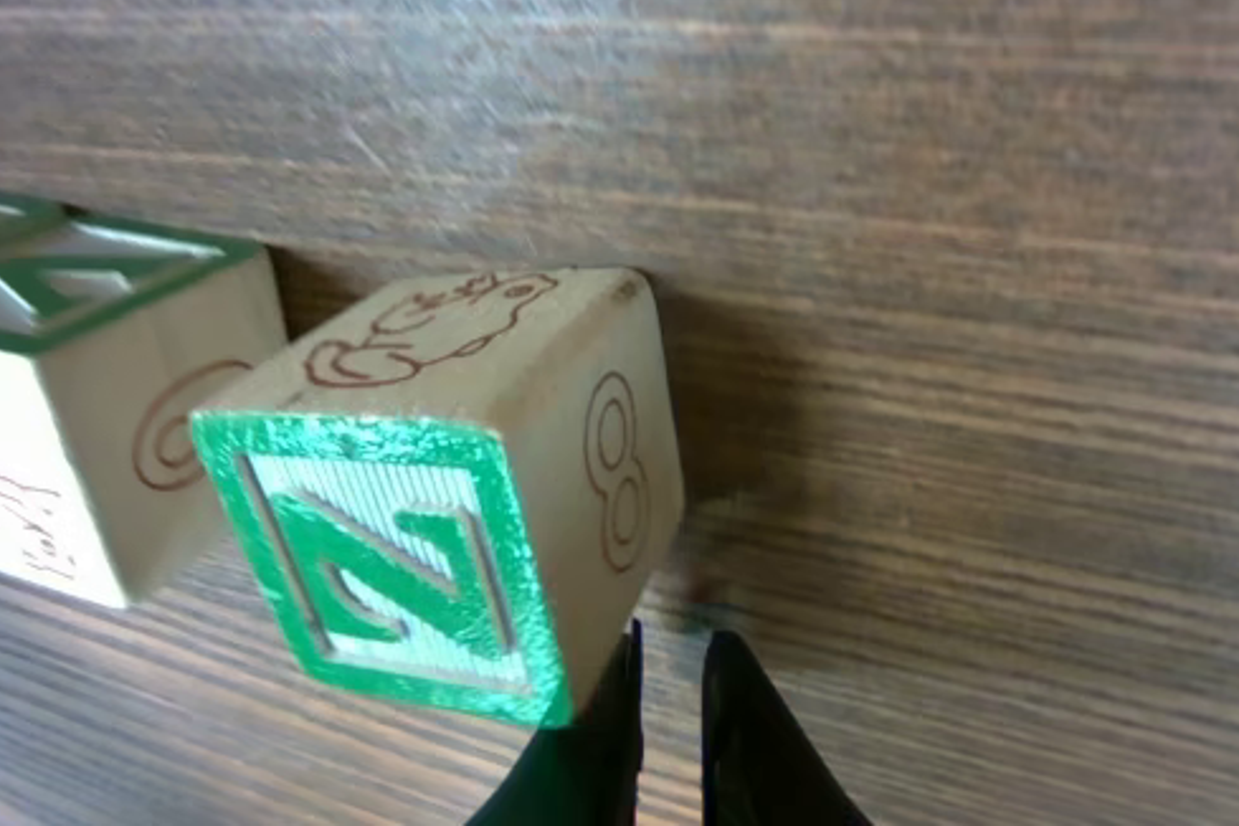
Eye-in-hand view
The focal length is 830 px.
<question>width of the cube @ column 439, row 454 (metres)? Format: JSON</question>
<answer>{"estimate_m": 0.04}</answer>
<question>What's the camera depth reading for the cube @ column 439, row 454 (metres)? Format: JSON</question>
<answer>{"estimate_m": 0.06}</answer>
